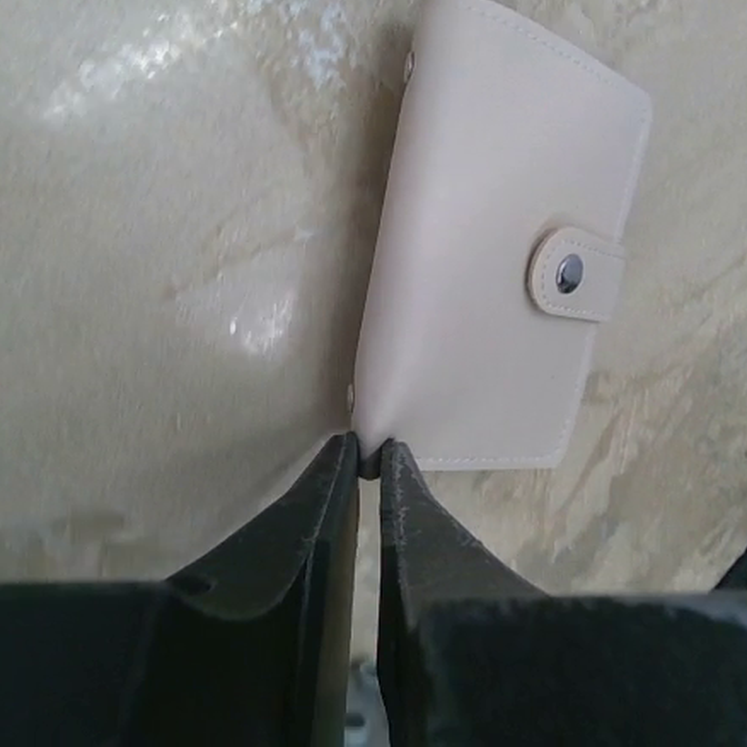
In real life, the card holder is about 104 mm long.
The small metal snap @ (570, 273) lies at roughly 164 mm from the camera.
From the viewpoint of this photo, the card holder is 156 mm away.
